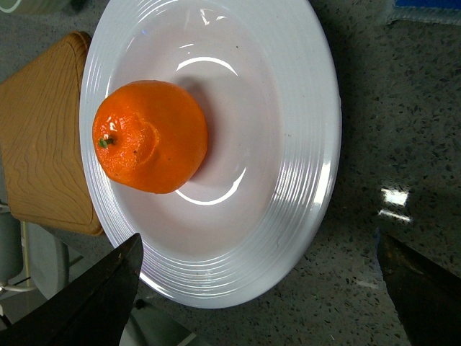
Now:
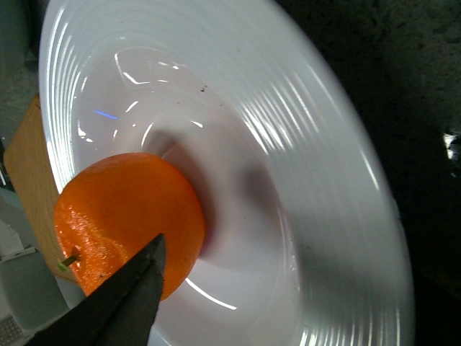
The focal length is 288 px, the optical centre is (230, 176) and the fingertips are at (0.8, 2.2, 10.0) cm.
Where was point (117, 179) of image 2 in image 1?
[162, 91]
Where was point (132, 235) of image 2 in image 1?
[166, 127]
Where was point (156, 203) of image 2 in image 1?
[184, 116]
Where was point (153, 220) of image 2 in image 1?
[181, 125]
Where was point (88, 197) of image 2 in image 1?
[140, 96]
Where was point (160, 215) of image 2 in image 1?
[185, 124]
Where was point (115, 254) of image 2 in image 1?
[151, 137]
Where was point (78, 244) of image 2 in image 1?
[120, 129]
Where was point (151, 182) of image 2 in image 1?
[183, 101]
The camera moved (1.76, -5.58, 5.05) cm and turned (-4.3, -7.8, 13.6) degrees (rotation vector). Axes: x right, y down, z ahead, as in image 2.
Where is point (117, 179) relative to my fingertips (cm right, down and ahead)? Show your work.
Match in image 1: (162, 91)
Lens distortion: small
Corrected for the turn = (162, 91) rotated by (4.3, 7.8, -13.6) degrees = (181, 84)
Disparity in y = 84 - 179 = -95 px
Pixels from centre = 84 - 176 = -92 px
Depth = (focal length × move down - pixels from centre × move ahead) / disparity = (288 × (-5.58) - (-92) × 5.05) / (-95) = (-1607.04 - (-464.6)) / (-95) = -1142.44 / (-95) = 12.0 cm
Right of the camera = (x - centre x) × depth / focal length = (117 - 230) × 12.0 / 288 = -4.7 cm
Down from the camera = (y - centre y) × depth / focal length = (179 - 176) × 12.0 / 288 = 0.1 cm
From the fingertips = (right, down, depth) - fingertips = (-4.7, 0.1, 12.0) - (0.8, 2.2, 10.0) = (-5.5, -2.1, 2.0) cm
If I closed now, would that point be between the fingertips? no
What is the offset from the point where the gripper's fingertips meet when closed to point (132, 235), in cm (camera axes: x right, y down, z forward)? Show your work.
Match in image 1: (166, 127)
Lens distortion: small
Corrected for the turn = (166, 127) rotated by (4.3, 7.8, -13.6) degrees = (193, 118)
Disparity in y = 118 - 235 = -117 px
Pixels from centre = 118 - 176 = -58 px
Depth = (focal length × move down - pixels from centre × move ahead) / disparity = (288 × (-5.58) - (-58) × 5.05) / (-117) = (-1607.04 - (-292.9)) / (-117) = -1314.14 / (-117) = 11.2 cm
Right of the camera = (x - centre x) × depth / focal length = (132 - 230) × 11.2 / 288 = -3.8 cm
Down from the camera = (y - centre y) × depth / focal length = (235 - 176) × 11.2 / 288 = 2.3 cm
From the fingertips = (right, down, depth) - fingertips = (-3.8, 2.3, 11.2) - (0.8, 2.2, 10.0) = (-4.6, 0.1, 1.2) cm
If I closed now, would that point be between the fingertips? maybe
